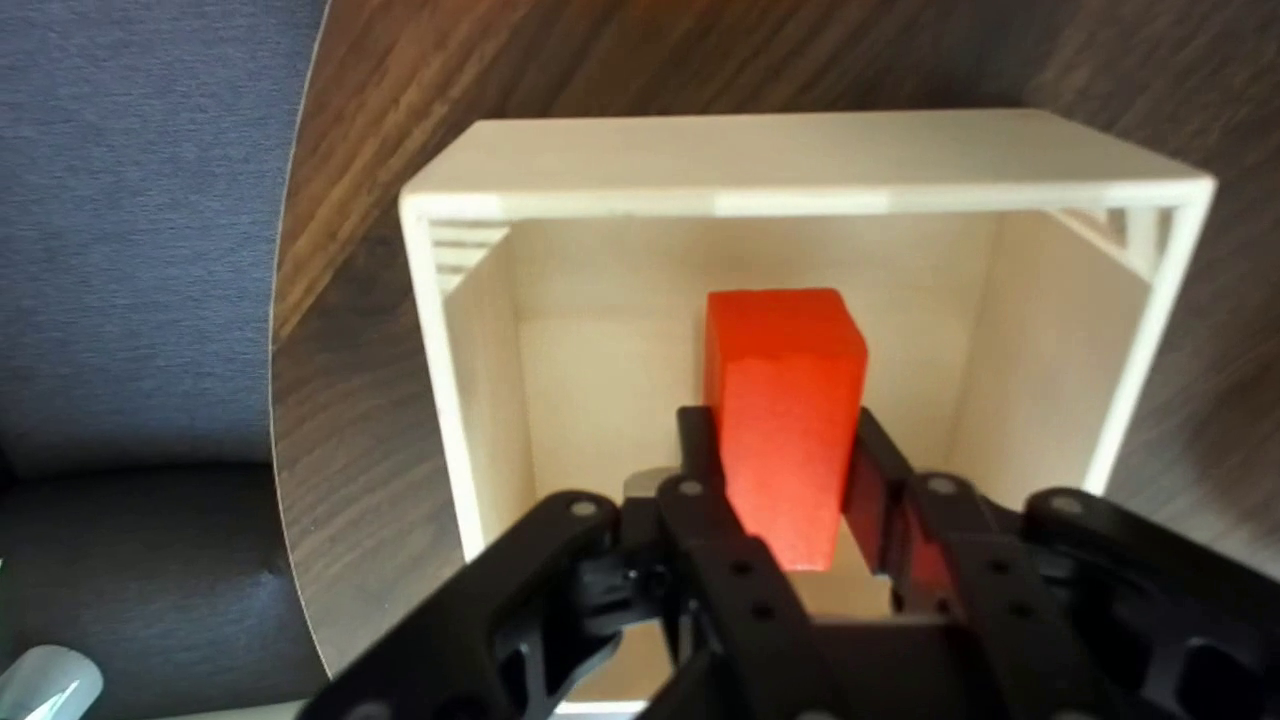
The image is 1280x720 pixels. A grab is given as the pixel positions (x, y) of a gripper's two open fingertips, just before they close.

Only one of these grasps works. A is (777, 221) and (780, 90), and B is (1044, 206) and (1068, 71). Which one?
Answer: A

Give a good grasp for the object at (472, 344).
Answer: [[769, 230], [779, 85]]

